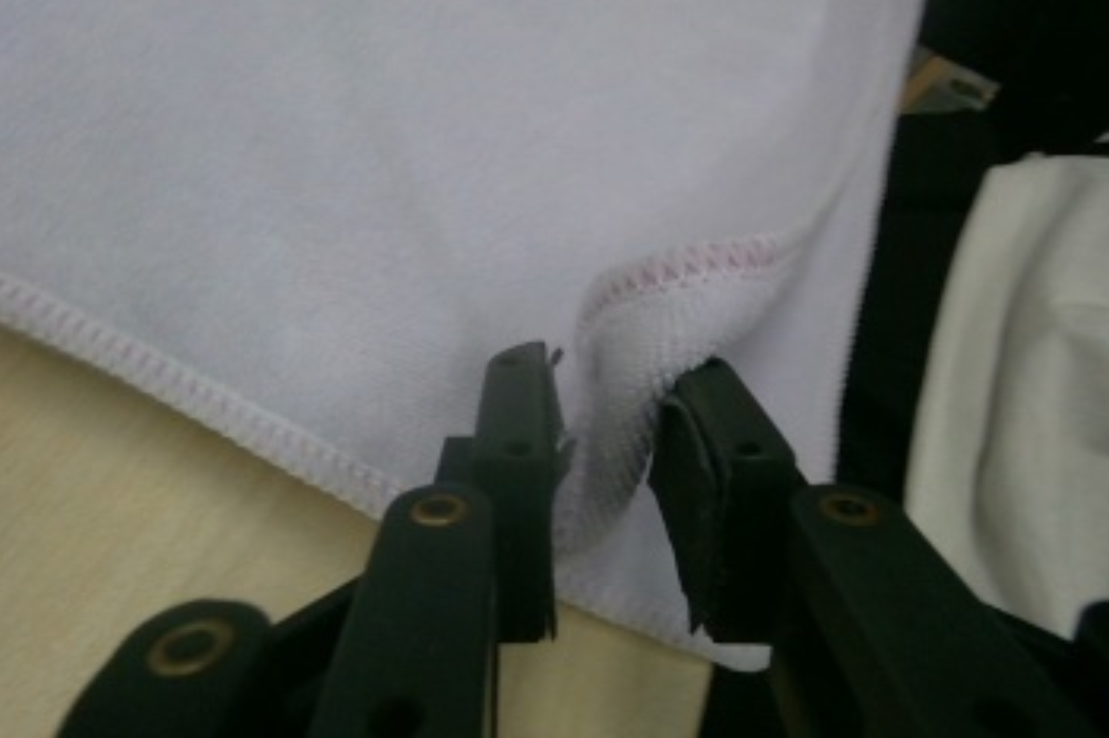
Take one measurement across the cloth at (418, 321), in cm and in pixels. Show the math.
Real size ≈ 19.1 cm
Endpoints: (1, 321), (850, 321)
Size in pixels = 850 - 1 = 849 px
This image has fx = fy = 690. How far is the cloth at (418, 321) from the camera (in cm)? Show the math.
Distance = focal length · real size / size in pixels = 690 · 19.1 / 849 = 15.5 cm
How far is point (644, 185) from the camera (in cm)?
19.2
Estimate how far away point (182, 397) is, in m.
0.113
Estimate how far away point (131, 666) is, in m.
0.054
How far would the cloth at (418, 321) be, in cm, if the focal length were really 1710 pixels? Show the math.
Distance = focal length · real size / size in pixels = 1710 · 19.1 / 849 = 38.5 cm
